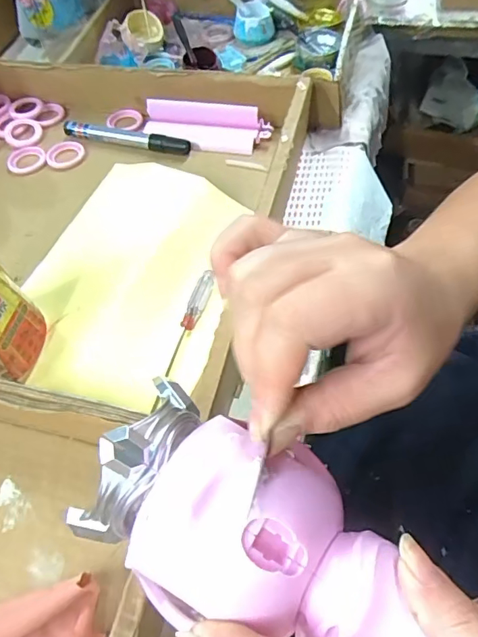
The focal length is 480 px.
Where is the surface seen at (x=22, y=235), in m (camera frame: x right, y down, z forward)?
(-0.191, -0.074, 0.427)

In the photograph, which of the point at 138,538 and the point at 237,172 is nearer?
the point at 138,538

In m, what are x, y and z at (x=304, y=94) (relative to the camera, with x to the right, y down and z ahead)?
(0.057, -0.196, 0.422)

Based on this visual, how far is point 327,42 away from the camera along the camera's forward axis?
0.528 metres

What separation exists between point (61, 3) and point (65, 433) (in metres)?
0.454

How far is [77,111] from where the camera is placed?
20.59 inches

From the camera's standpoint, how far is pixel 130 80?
1.571 ft

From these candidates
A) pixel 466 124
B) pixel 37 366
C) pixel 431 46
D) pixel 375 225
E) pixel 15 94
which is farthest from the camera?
pixel 466 124

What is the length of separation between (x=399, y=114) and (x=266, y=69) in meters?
0.388

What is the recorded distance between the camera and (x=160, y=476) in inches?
7.53

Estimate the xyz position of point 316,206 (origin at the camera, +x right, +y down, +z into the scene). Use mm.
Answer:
(68, -98, 422)

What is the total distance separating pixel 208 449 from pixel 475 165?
78.7 cm

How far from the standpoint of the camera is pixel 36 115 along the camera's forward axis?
513mm

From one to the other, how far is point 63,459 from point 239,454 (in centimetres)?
18.3

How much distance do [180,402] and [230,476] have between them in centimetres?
6.0

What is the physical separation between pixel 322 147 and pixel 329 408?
351mm

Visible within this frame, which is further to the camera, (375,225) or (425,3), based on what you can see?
(425,3)

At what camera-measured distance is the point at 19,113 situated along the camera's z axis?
51.1 cm

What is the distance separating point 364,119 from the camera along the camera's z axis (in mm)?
484

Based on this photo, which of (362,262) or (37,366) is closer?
(362,262)

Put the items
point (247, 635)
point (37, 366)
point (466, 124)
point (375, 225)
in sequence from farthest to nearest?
point (466, 124)
point (375, 225)
point (37, 366)
point (247, 635)

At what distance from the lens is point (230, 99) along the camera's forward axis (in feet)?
1.547

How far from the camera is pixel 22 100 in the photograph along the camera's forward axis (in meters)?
0.516
